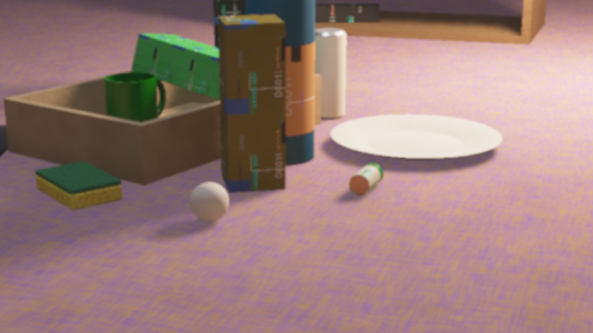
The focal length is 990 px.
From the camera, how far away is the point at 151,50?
1.417 metres

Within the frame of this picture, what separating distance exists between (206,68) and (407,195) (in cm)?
38.4

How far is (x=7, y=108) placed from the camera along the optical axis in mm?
1319

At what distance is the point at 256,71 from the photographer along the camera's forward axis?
113.1 centimetres

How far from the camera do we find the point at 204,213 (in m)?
1.050

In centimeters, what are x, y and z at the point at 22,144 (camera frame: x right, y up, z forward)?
(-37.1, 3.0, 131.8)

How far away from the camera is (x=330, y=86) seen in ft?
4.902

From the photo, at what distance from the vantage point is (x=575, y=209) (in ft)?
3.650

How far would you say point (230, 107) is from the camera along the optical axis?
1137mm

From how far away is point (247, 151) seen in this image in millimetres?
1156

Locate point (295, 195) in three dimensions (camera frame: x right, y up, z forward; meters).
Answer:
(-0.001, -0.034, 1.157)

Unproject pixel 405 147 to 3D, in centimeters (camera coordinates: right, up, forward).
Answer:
(14.8, 2.5, 134.3)

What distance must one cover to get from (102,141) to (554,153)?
1.954 feet

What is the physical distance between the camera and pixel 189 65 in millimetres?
1395
